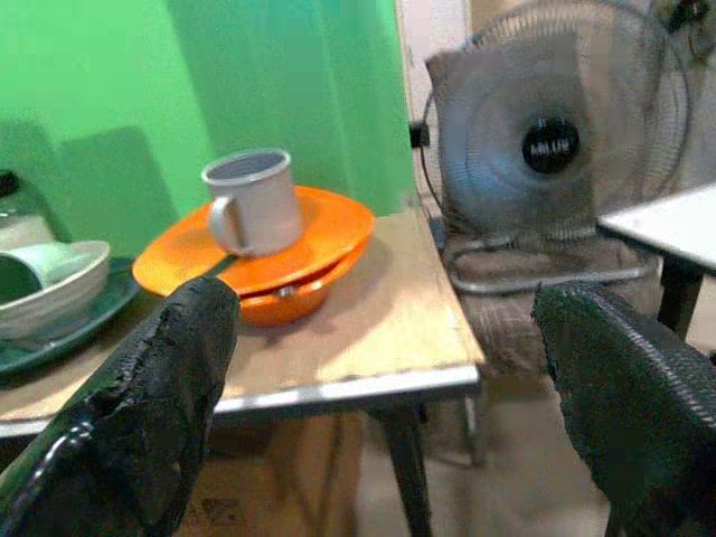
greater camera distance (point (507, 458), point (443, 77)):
Point (507, 458).
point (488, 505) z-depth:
0.862 m.
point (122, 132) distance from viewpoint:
0.541 m.
